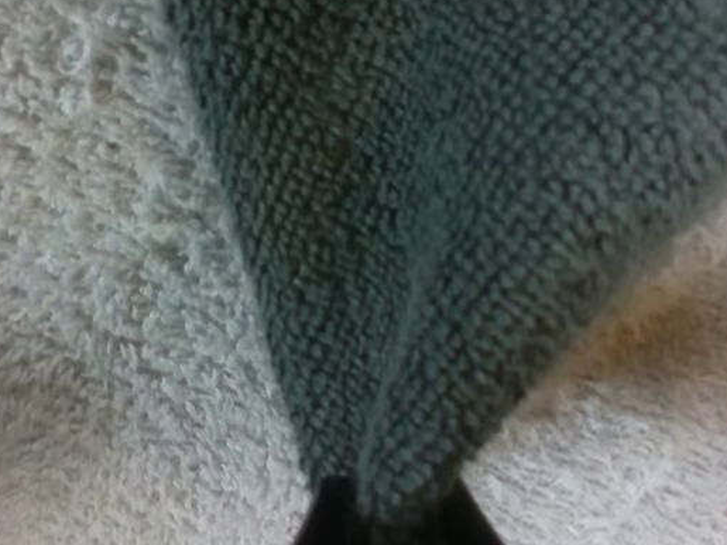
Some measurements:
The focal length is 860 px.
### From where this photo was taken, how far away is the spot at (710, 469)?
13.4cm

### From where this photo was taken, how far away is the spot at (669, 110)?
9.1cm

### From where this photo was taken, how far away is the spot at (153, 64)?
10.7cm

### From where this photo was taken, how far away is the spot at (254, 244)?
10.8cm

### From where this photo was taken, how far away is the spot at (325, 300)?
10.8cm

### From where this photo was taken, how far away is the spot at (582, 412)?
12.0cm

